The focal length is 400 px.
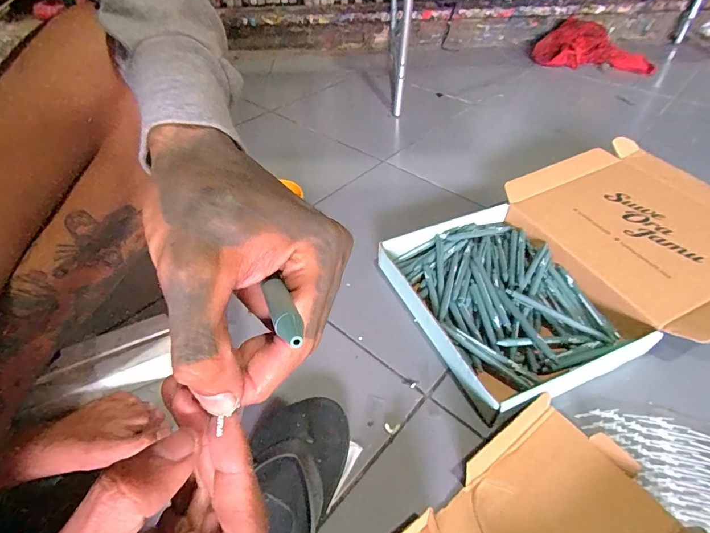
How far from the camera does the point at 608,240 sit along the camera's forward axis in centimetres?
59.5

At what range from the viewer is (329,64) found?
4.207 ft

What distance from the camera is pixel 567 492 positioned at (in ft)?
1.340

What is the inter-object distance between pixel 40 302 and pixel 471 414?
1.474ft

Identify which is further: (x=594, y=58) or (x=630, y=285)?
(x=594, y=58)

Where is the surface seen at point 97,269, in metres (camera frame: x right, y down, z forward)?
(-0.218, 0.003, 0.339)

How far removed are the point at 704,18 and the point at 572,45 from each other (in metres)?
0.499

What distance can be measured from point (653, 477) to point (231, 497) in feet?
1.543

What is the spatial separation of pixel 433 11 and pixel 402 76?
21.36 inches

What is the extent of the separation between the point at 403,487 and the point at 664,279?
1.464ft

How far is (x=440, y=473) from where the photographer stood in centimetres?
42.9

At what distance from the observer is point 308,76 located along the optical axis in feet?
4.166

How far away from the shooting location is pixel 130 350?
50.4 centimetres

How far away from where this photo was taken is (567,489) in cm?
41.0

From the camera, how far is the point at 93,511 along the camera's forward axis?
0.439 feet

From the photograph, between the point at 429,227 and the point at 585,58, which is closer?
the point at 429,227

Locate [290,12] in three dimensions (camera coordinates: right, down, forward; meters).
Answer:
(-0.208, -0.825, 1.300)

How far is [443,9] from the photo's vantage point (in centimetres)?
129.4

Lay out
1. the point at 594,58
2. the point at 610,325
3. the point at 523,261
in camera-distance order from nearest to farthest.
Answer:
the point at 610,325, the point at 523,261, the point at 594,58

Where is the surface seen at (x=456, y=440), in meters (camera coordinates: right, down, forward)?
(0.118, 0.200, 0.453)

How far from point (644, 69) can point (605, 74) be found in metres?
0.105

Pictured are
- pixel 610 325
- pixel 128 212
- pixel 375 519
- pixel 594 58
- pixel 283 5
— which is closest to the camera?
pixel 128 212

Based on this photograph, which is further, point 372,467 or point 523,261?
point 523,261
